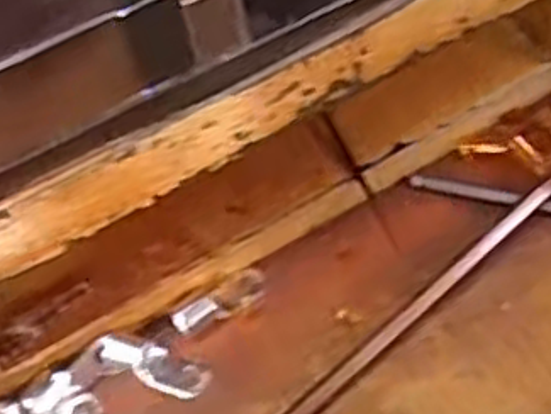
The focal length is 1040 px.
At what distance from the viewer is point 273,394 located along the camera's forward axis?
0.323 metres

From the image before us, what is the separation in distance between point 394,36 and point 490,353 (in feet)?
0.336

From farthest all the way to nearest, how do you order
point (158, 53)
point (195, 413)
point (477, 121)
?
point (477, 121) → point (195, 413) → point (158, 53)

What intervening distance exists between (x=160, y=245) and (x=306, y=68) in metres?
0.083

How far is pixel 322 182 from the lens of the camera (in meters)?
0.347

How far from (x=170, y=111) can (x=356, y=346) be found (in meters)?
0.100

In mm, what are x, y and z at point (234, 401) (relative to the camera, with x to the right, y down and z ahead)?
(-12, 59, 323)

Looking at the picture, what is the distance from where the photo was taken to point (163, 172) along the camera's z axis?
291 mm

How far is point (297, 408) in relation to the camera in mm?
317

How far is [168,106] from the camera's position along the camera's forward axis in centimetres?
27.8

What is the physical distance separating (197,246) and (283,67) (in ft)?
0.258

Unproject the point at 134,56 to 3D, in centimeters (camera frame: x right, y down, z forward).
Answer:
(-3.5, -3.8, 26.1)

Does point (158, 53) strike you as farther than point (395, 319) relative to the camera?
No

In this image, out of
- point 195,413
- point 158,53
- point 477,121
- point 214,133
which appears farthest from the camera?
point 477,121

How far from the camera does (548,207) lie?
0.340m

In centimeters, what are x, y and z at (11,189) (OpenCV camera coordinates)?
(-6.7, -0.5, 27.2)

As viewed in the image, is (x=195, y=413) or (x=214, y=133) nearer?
(x=214, y=133)

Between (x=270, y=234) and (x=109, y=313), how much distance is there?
56mm

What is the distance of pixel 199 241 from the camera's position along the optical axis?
0.341 metres

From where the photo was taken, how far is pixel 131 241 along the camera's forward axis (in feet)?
1.113

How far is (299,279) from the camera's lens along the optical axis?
34.7 cm

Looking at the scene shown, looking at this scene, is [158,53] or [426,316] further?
[426,316]

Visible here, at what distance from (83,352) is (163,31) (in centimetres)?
11.7
